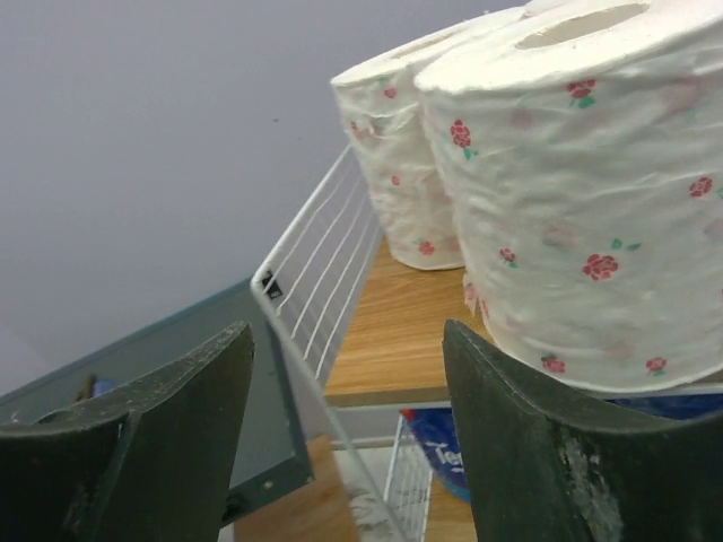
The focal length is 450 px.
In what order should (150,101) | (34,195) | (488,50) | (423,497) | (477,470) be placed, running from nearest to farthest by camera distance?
(477,470)
(488,50)
(423,497)
(150,101)
(34,195)

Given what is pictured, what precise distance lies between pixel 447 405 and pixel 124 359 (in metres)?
0.459

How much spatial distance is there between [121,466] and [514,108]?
4.57 inches

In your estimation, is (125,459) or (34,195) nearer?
(125,459)

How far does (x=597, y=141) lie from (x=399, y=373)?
5.16 inches

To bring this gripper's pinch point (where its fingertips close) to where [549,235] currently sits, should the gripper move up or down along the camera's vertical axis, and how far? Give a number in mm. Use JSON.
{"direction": "up", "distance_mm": 31}

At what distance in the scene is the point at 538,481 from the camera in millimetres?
66

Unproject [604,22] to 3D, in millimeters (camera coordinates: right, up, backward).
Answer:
(85, 89, -155)

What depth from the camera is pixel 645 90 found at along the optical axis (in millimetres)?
102

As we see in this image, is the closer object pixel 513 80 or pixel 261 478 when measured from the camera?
pixel 513 80

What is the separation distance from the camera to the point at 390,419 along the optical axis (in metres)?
0.679

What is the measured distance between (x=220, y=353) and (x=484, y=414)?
0.067 meters

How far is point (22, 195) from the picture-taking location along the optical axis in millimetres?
583

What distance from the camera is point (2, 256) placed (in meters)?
0.649

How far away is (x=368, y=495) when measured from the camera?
0.626 metres

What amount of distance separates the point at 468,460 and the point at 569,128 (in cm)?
8.8

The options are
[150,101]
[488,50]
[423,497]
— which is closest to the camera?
[488,50]

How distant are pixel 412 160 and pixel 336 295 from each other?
14.07 inches

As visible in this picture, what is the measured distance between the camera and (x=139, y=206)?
1.843 ft

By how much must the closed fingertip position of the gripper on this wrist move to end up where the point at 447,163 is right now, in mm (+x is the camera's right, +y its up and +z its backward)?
(34, 57, -1)

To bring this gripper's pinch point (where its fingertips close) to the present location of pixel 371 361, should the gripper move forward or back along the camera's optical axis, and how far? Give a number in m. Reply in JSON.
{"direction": "forward", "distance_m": 0.070}

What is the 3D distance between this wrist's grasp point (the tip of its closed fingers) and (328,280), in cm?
41.4

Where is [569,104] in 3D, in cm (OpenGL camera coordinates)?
(5.0, 4.1, -10.8)

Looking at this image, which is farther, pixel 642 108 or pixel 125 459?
pixel 642 108

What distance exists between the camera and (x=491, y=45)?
6.41 inches

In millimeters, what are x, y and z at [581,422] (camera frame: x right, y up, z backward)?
(32, -22, -64)

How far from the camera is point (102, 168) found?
54.2 cm
